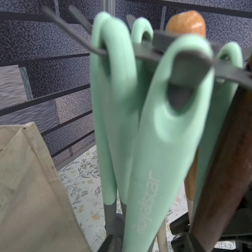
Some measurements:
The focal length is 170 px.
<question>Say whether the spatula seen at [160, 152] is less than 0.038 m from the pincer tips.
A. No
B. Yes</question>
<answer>A</answer>
